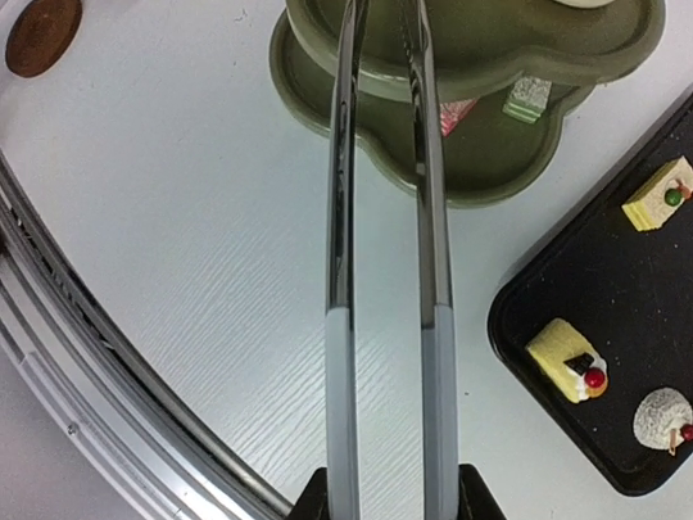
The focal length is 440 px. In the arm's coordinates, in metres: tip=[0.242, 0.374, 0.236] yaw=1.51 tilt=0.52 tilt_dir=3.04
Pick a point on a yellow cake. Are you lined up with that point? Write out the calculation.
Yellow cake: pixel (657, 200)
Going straight down, the gripper lands at: (389, 348)
Error right in the picture ≈ 0.213 m
Error up in the picture ≈ 0.109 m
Picture right, in the arm's axes = (cos(yaw), sin(yaw)) = (cos(1.51), sin(1.51)) = (0.061, 0.998)
Picture up, in the arm's axes = (-sin(yaw), cos(yaw)) = (-0.998, 0.061)
Move = error right * picture right + error up * picture up = 0.213 * (0.061, 0.998) + 0.109 * (-0.998, 0.061) = (-0.096, 0.219) m
Goal = tip + move = (0.242, 0.374) + (-0.096, 0.219) = (0.146, 0.593) m
Distance to move = sqrt((-0.096)^2 + 0.219^2) = 0.239 m
Lined up (within 0.02 m)? 0.239 >= 0.02, so no
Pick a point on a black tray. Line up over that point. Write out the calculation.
Black tray: pixel (685, 303)
Going straight down, the gripper lands at: (389, 348)
Error right in the picture ≈ 0.266 m
Error up in the picture ≈ 0.024 m
Picture right, in the arm's axes = (cos(yaw), sin(yaw)) = (cos(1.51), sin(1.51)) = (0.061, 0.998)
Picture up, in the arm's axes = (-sin(yaw), cos(yaw)) = (-0.998, 0.061)
Move = error right * picture right + error up * picture up = 0.266 * (0.061, 0.998) + 0.024 * (-0.998, 0.061) = (-0.008, 0.267) m
Goal = tip + move = (0.242, 0.374) + (-0.008, 0.267) = (0.234, 0.641) m
Distance to move = sqrt((-0.008)^2 + 0.267^2) = 0.267 m
Already lined up (within 0.02 m)? 0.267 >= 0.02, so no
